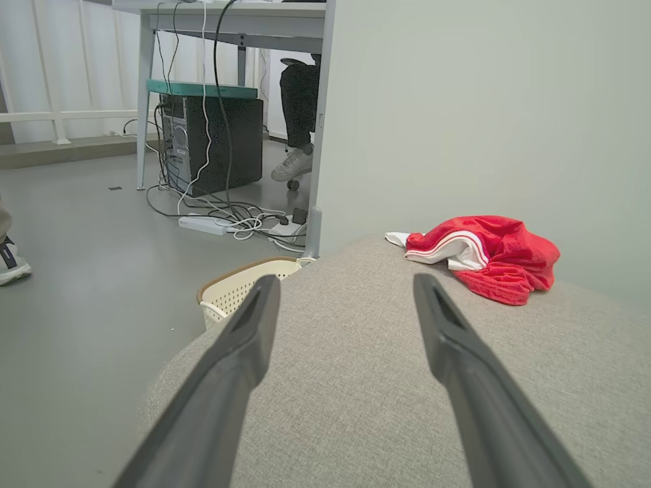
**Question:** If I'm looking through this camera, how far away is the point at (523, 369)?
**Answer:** ~0.9 ft

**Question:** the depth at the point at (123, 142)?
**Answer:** ~7.8 ft

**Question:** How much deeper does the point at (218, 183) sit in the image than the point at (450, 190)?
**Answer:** ~3.4 ft

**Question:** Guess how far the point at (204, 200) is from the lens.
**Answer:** ~5.8 ft

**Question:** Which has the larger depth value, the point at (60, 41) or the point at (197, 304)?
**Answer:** The point at (60, 41)

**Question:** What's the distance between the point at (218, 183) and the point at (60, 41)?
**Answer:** ~4.0 ft

